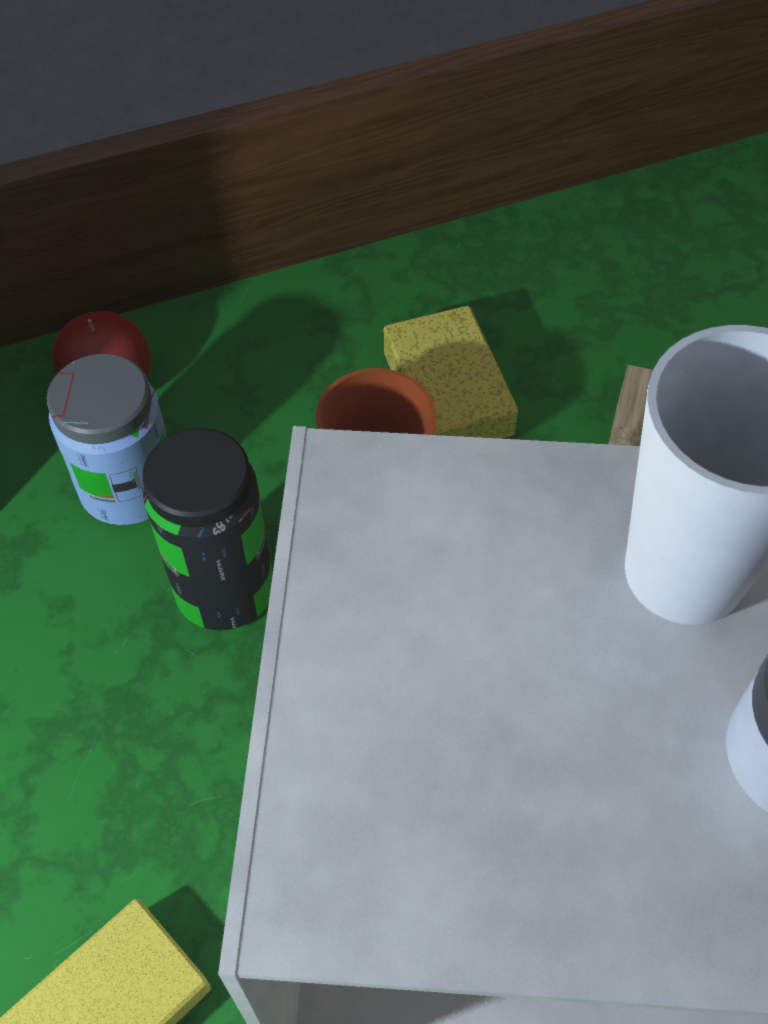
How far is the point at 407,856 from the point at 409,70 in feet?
2.033

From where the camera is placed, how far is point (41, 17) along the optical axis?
233.5cm

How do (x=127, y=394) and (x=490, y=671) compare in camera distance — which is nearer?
(x=490, y=671)

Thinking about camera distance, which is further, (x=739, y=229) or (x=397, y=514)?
(x=739, y=229)

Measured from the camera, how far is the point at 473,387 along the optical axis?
2.833ft

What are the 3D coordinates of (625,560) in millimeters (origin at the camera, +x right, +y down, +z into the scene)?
(101, 20, 508)

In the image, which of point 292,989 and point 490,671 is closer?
point 490,671

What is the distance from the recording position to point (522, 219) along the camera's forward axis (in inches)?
39.54

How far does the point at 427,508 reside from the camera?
0.525 m

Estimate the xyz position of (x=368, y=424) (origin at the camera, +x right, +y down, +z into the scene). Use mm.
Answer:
(-11, -61, 847)

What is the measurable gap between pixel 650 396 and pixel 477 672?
136 millimetres

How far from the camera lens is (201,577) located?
73.7 centimetres

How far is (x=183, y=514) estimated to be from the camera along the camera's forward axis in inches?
26.87

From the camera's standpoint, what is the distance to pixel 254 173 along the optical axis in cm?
88.6

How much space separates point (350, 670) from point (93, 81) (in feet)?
6.618

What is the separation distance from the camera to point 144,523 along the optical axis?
33.40 inches

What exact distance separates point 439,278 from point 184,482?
0.362 meters
